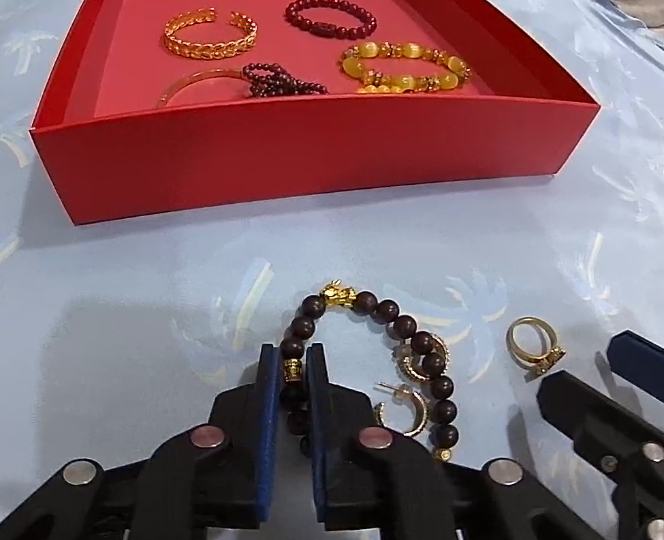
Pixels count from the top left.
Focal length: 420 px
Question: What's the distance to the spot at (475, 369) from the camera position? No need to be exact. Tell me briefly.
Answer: Around 139 millimeters.

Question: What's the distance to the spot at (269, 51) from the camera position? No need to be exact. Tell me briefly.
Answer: Around 222 millimeters.

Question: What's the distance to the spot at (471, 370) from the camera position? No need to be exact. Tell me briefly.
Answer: Around 139 millimeters.

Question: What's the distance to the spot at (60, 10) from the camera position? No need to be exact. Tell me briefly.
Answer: Around 217 millimeters.

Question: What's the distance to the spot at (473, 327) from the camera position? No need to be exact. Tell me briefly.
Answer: Around 147 millimeters.

